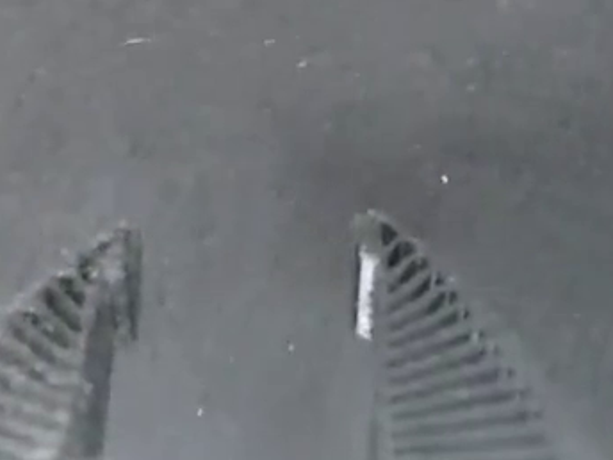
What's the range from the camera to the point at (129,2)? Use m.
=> I'd say 0.168 m.
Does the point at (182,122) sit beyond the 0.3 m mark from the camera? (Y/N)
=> N.
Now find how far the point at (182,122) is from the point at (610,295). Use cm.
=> They're about 10.1 cm apart.
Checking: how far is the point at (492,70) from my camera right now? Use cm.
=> About 17.9 cm.
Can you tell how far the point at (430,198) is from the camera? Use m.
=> The point at (430,198) sits about 0.180 m away.
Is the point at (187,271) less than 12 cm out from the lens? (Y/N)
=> N.
